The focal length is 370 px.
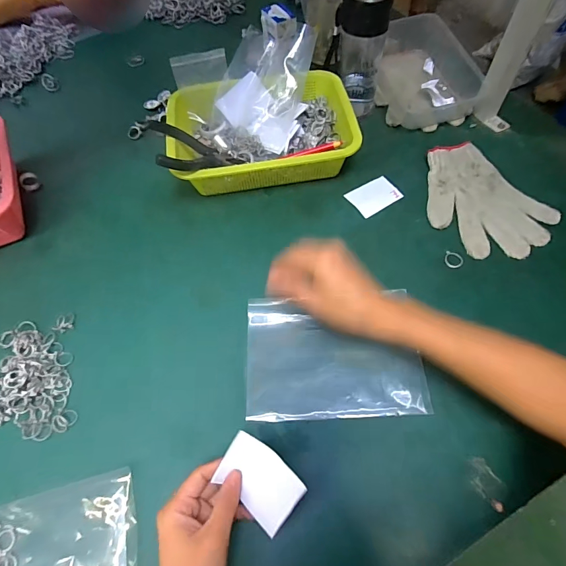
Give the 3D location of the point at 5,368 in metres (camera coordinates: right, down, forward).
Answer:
(-0.325, 0.100, 0.443)

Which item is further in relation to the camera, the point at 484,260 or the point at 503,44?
the point at 503,44

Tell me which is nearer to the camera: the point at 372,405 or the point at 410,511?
the point at 410,511

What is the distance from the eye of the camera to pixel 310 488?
1.210ft

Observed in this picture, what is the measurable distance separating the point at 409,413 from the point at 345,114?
41.7cm

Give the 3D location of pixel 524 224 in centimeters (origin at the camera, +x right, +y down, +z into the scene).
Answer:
(33.9, -8.2, 50.3)

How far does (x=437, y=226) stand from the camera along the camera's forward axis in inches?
20.00

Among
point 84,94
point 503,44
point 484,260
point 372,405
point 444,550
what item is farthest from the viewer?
point 84,94

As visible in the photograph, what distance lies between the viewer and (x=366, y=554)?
0.337 m

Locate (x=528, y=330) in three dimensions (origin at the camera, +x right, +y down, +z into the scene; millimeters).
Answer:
(290, 56, 425)

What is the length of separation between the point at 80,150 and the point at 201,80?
24.7cm

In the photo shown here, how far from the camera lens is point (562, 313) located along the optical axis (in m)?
0.447

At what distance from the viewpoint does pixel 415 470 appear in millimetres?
374

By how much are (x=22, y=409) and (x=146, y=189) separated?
13.29 inches

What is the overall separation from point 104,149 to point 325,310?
51.9 cm

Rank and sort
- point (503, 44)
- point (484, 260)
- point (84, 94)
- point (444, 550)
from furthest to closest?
point (84, 94)
point (503, 44)
point (484, 260)
point (444, 550)

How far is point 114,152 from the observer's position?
627 mm

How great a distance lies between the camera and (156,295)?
0.487 metres

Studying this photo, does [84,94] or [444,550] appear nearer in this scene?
[444,550]

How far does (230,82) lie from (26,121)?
0.391 m

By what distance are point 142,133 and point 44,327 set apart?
1.186ft

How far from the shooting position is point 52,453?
1.316 ft

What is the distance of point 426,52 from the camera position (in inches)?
26.22
